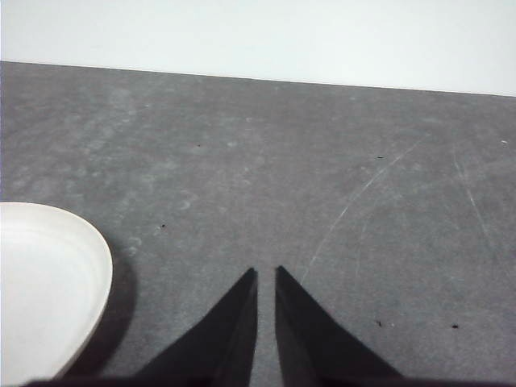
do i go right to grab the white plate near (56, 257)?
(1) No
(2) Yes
(1) No
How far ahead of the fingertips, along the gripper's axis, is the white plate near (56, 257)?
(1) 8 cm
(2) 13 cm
(2) 13 cm
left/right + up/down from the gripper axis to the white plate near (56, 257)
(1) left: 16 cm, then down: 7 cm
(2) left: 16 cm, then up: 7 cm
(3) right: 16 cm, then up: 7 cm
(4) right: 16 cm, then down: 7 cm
(1) left: 16 cm, then down: 7 cm
